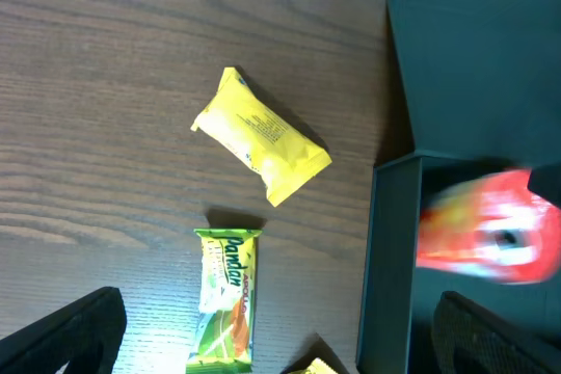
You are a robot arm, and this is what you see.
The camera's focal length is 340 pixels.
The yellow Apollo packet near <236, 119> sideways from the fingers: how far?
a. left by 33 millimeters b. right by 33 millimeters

a

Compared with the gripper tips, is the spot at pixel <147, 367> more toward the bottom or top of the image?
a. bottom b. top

a

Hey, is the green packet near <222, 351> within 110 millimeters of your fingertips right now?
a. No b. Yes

a

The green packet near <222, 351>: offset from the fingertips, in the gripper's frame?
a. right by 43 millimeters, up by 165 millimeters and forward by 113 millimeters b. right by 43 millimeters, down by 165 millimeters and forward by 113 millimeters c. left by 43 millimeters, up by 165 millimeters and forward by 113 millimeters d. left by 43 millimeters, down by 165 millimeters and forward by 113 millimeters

d

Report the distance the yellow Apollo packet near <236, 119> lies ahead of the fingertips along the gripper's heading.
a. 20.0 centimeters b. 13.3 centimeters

a

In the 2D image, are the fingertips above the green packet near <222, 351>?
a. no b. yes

b

